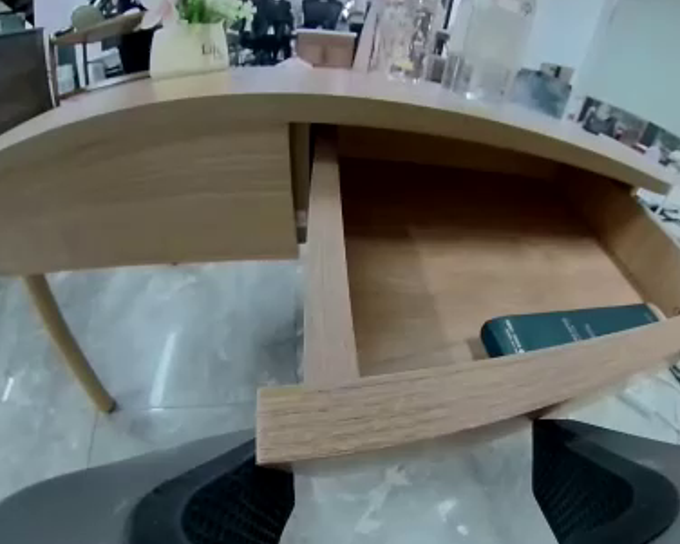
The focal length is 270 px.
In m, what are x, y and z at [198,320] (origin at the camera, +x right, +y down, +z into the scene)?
(-0.315, 0.102, 0.593)

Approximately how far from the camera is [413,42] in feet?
1.114

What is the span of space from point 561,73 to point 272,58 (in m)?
3.629

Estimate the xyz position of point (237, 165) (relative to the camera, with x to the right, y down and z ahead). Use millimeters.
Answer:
(-66, -67, 171)

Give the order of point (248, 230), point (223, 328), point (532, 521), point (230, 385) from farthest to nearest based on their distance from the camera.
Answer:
point (223, 328) → point (230, 385) → point (532, 521) → point (248, 230)

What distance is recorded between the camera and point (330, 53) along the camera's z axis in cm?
250.7

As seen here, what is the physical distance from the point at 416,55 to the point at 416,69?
2.3 cm

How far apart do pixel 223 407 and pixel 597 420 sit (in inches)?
29.12

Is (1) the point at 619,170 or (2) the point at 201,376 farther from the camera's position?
(2) the point at 201,376

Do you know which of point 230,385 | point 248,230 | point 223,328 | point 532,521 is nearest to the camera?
point 248,230

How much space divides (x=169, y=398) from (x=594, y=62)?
13.132 ft

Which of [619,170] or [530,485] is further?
[530,485]

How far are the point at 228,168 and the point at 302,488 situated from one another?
419 millimetres

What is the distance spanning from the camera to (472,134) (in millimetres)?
141

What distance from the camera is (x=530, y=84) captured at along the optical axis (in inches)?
80.37

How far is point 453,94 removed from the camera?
0.768 ft

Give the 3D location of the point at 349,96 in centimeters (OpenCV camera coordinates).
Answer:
(0.1, -9.2, 13.4)

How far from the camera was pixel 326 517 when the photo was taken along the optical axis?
0.314 m

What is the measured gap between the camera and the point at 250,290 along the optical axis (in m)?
0.661

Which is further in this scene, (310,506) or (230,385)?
(230,385)

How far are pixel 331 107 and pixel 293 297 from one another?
1.773ft

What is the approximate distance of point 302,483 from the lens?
35.2 cm

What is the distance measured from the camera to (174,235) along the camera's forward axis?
21.3 cm
